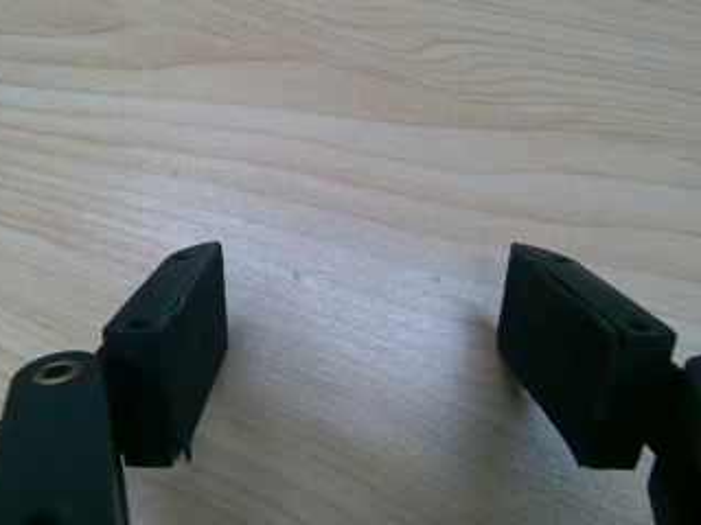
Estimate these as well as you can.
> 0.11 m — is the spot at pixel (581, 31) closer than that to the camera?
No.
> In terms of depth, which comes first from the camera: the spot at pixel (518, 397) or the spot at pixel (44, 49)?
spot at pixel (518, 397)
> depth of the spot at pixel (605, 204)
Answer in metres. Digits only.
0.128
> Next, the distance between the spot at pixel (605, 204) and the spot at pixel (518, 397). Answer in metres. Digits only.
0.060
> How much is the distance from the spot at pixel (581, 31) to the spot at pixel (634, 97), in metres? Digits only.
0.032
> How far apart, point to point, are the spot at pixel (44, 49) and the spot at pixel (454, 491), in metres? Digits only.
0.174
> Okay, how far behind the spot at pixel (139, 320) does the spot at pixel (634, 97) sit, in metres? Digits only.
0.084
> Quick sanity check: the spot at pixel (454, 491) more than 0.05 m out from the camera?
Yes.
